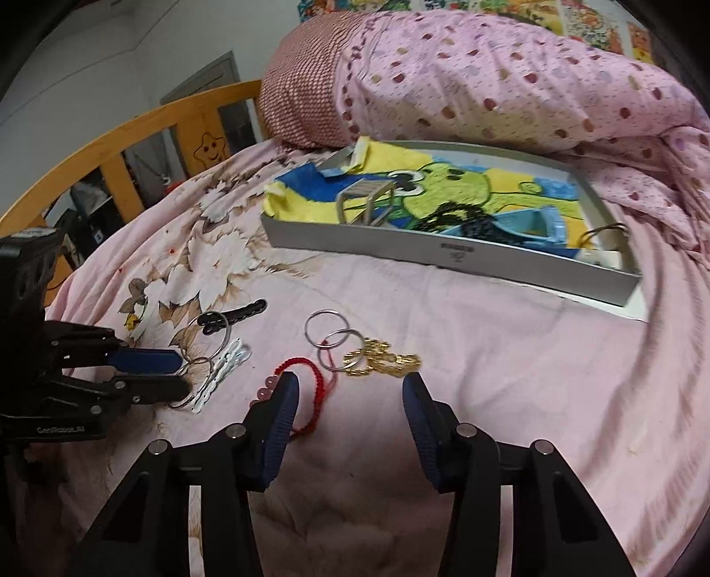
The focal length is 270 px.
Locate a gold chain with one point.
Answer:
(383, 354)

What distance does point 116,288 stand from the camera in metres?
0.26

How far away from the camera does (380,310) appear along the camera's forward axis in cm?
17.9

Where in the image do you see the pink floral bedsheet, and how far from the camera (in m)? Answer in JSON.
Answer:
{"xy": [489, 354], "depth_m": 0.140}

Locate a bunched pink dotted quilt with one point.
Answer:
[510,80]

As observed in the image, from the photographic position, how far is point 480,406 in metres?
0.12

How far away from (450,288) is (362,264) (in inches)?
2.83

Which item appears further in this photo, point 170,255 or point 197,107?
point 197,107

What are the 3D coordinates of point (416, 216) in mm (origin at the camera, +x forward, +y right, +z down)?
(257, 66, -92)

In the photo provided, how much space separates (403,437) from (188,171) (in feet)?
2.07

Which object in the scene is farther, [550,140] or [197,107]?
[197,107]

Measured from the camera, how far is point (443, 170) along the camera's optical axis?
329 mm

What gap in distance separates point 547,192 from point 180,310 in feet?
1.44

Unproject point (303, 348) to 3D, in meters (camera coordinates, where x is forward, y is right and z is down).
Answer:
(0.168, -0.029, 0.025)

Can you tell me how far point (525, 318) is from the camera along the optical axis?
0.15 m

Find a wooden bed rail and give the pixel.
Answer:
[133,129]

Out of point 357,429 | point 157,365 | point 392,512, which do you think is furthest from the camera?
point 157,365

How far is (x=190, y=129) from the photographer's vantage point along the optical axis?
1.366 feet

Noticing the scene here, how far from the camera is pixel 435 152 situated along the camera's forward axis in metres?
0.34

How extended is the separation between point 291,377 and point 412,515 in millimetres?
82

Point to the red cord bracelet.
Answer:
[307, 366]

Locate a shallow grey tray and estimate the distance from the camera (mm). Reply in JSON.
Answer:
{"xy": [444, 254], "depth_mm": 189}

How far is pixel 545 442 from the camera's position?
0.06m
